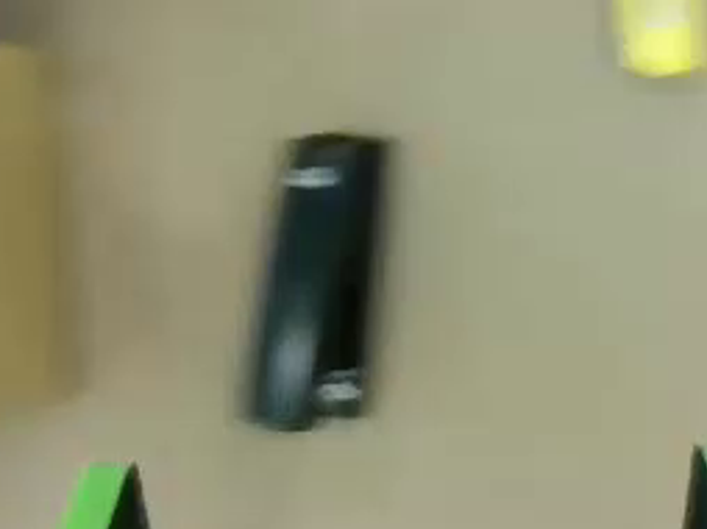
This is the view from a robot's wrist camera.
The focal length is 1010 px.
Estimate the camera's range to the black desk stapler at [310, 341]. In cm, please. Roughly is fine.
about 38 centimetres
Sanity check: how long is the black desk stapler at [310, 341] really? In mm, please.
about 115 millimetres
